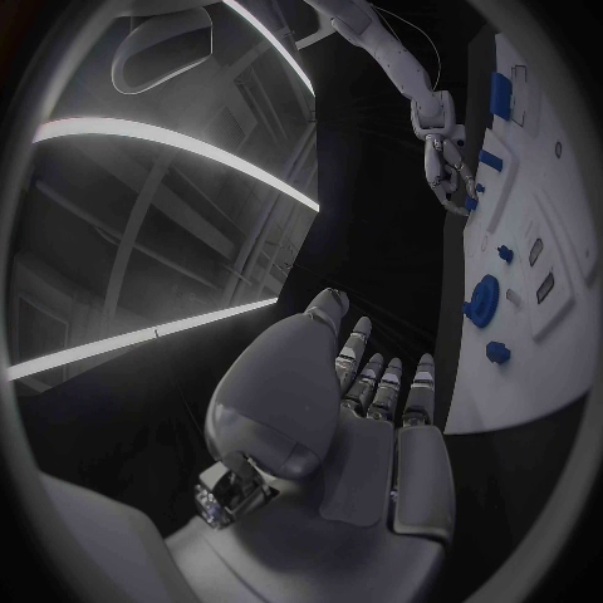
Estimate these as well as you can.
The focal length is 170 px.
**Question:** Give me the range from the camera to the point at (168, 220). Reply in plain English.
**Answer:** Its depth is about 1.5 m.

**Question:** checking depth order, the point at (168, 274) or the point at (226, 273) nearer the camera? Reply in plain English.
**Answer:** The point at (168, 274), by the look of it.

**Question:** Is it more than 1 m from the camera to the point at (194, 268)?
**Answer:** Yes

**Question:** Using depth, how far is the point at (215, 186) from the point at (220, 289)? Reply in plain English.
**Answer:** About 1.1 m.

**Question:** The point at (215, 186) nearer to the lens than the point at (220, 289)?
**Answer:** Yes

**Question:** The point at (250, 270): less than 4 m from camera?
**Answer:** Yes

